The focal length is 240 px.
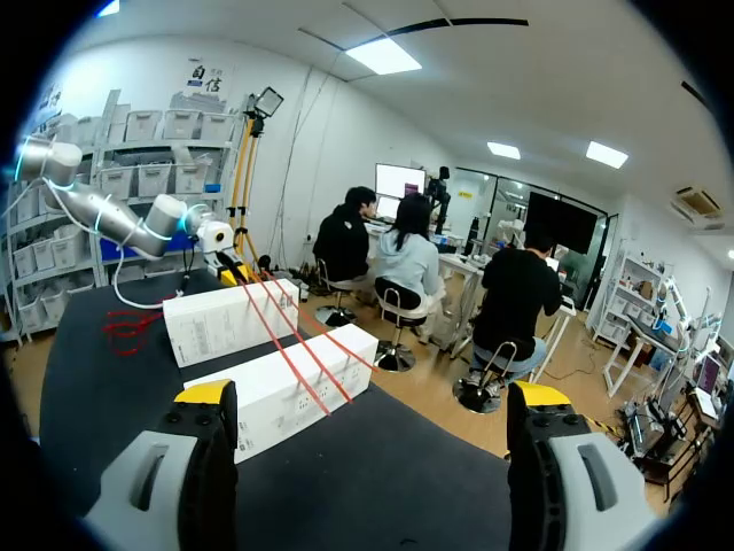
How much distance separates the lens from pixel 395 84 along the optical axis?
7.640ft

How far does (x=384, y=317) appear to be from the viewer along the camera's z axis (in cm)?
150.8

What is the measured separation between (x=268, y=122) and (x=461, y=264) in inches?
93.20

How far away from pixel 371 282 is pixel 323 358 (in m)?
1.612

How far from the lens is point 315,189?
2.838m

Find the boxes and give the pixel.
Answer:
(288, 389)

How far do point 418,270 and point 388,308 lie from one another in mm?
307

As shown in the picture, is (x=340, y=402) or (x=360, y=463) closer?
(x=360, y=463)

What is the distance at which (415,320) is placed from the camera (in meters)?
1.480

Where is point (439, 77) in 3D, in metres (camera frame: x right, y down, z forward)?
(0.743, -2.260, 1.910)

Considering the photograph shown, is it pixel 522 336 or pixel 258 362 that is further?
pixel 522 336

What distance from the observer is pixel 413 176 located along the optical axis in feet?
7.471

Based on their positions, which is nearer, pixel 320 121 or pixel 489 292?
pixel 489 292

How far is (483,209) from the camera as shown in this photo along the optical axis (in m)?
5.174

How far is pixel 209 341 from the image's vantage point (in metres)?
0.352

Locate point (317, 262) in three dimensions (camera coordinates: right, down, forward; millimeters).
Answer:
(-432, -140, 1831)

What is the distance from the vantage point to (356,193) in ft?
5.608

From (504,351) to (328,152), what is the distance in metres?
2.890
